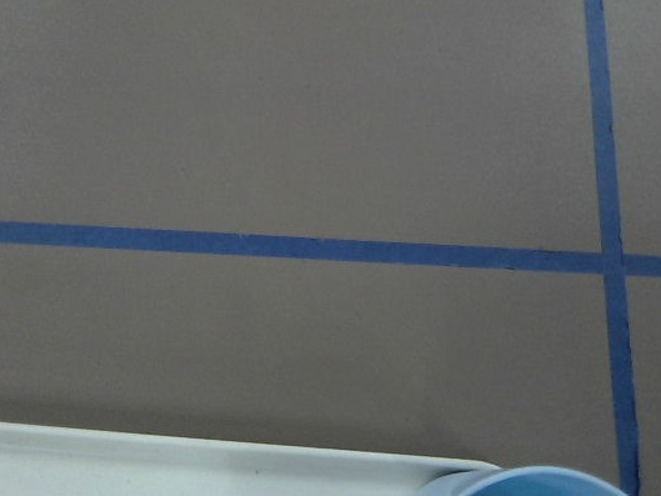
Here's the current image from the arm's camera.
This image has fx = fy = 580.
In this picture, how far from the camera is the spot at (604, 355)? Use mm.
249 mm
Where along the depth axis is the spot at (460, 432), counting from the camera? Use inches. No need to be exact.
9 in
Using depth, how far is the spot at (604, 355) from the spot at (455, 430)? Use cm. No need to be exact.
7 cm
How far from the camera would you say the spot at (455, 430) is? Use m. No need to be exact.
0.24 m
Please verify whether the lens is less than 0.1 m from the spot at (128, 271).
no
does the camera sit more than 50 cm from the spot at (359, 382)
no
